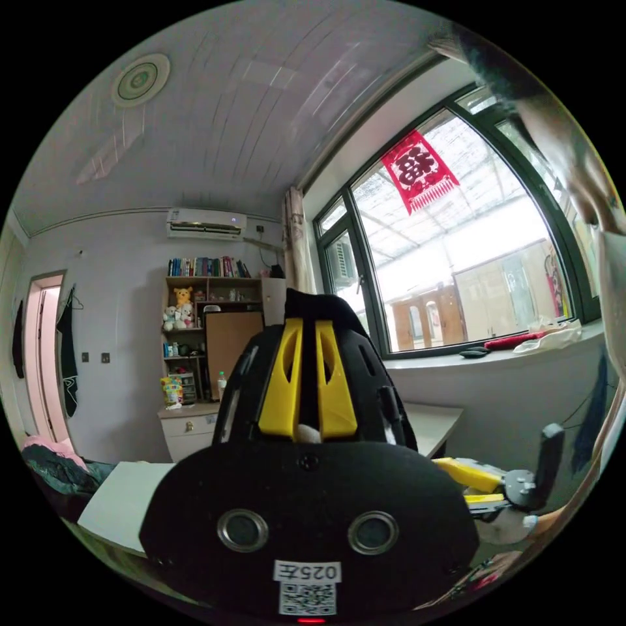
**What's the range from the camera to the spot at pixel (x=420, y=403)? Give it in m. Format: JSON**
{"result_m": 0.84}

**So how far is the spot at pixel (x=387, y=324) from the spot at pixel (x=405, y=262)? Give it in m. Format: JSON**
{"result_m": 0.55}

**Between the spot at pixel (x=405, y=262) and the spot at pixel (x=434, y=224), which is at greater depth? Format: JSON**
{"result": "spot at pixel (x=405, y=262)"}

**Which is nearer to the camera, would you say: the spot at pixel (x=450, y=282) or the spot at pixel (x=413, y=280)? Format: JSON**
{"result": "spot at pixel (x=450, y=282)"}

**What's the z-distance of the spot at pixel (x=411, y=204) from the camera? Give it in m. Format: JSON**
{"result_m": 1.22}

